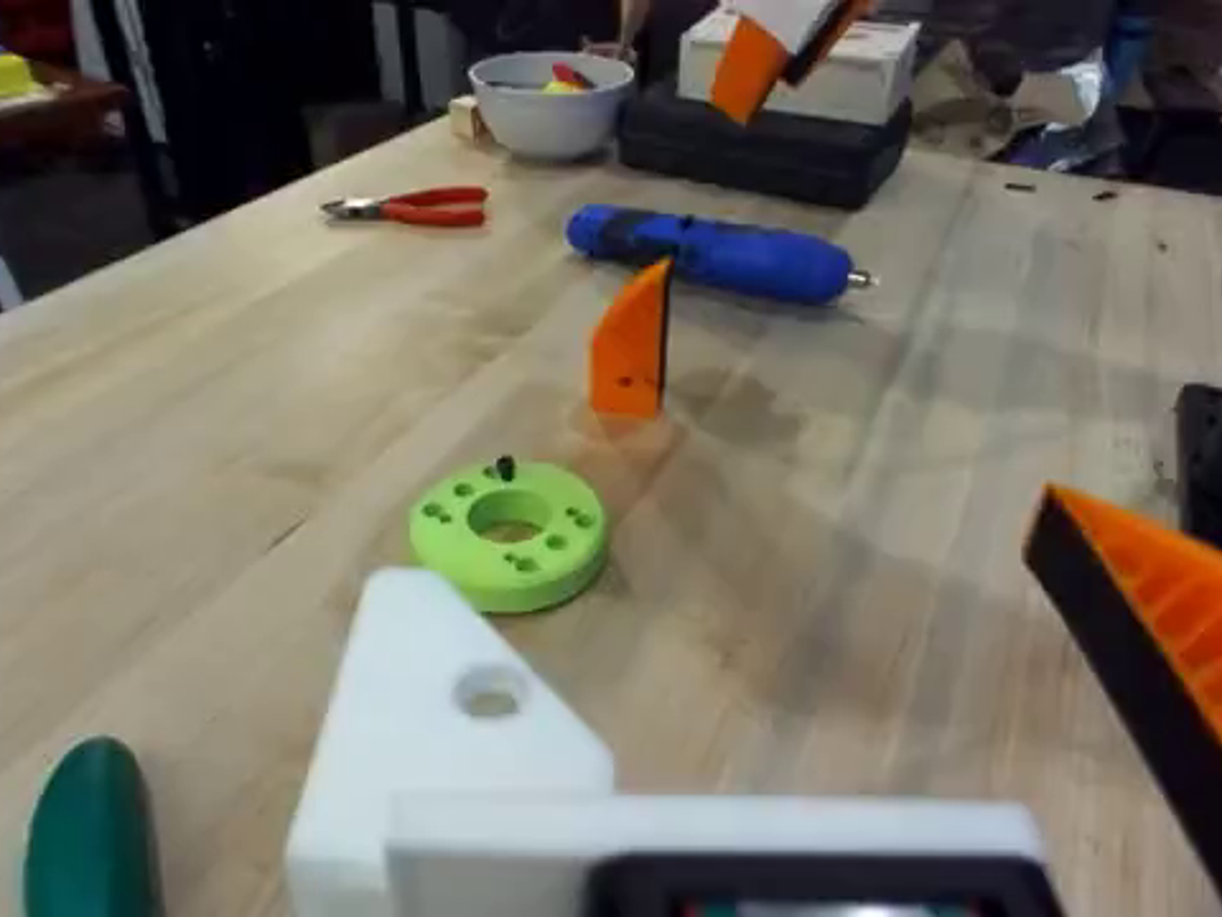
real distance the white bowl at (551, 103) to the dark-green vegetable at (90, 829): 27 inches
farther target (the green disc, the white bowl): The white bowl
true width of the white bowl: 5 inches
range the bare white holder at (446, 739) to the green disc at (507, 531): 12 inches
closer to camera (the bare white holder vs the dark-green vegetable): The bare white holder
